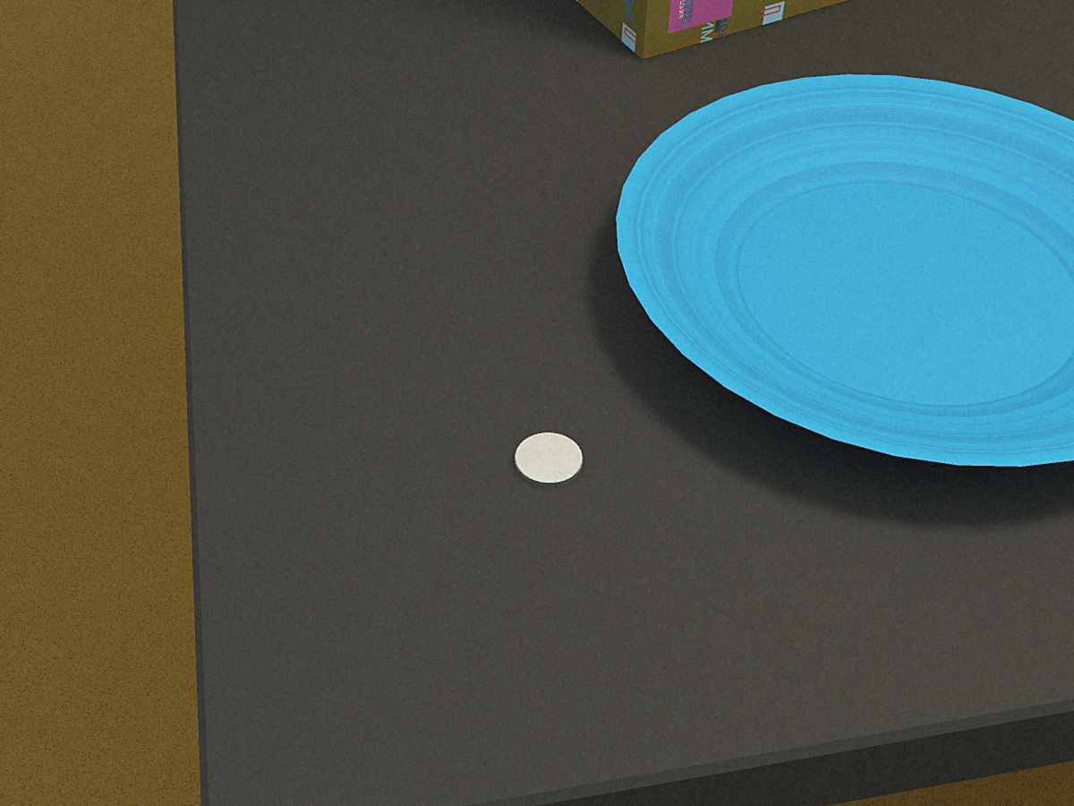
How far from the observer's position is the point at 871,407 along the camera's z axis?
1.269ft

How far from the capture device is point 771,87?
47.8 centimetres

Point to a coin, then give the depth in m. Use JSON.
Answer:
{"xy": [549, 459], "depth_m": 0.379}

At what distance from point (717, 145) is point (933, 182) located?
0.076m

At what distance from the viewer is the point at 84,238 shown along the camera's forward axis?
69.23 inches

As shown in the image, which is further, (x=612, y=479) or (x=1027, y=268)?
(x=1027, y=268)

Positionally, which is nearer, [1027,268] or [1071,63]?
[1027,268]

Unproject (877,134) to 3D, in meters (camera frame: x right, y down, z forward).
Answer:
(0.118, -0.093, 0.476)

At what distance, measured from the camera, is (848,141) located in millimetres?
475

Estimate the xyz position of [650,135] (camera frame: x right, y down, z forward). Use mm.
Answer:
(41, -96, 494)

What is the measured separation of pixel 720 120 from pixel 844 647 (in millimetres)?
202

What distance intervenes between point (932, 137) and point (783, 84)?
5.5 cm

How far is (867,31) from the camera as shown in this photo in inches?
21.61

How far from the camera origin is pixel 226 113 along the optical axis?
1.635 ft

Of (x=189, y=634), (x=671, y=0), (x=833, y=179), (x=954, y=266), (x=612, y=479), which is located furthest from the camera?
(x=189, y=634)

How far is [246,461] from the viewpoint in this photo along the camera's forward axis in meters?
0.379

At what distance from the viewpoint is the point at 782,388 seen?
38.3 centimetres

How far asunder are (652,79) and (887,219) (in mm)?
116
